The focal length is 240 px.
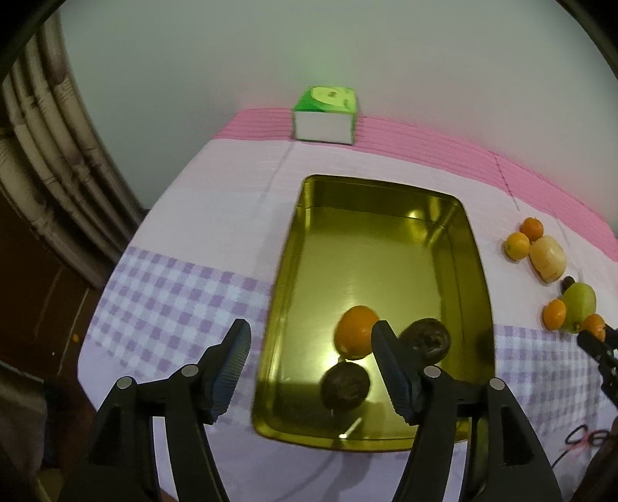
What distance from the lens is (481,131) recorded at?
1.131ft

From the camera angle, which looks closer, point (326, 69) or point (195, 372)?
point (195, 372)

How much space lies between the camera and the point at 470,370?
0.493 feet

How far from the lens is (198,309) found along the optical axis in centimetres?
20.4

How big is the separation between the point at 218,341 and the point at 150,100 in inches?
25.81

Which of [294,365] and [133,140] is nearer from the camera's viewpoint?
[294,365]

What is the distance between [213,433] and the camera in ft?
0.463

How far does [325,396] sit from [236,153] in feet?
1.155

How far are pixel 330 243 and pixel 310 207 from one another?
0.167ft

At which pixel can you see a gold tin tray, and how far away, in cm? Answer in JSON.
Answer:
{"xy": [475, 263], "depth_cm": 17.8}

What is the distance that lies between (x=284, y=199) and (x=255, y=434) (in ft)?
0.813

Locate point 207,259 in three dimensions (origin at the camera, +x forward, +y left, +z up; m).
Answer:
(0.236, 0.107, -0.008)

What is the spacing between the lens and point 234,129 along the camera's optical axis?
0.396 metres

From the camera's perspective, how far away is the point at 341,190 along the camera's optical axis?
9.55 inches

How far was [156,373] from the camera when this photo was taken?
167 mm

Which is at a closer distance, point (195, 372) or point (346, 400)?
point (195, 372)

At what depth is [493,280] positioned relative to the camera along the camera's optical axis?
0.695ft

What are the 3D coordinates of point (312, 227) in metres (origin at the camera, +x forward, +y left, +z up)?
(0.254, -0.004, 0.025)
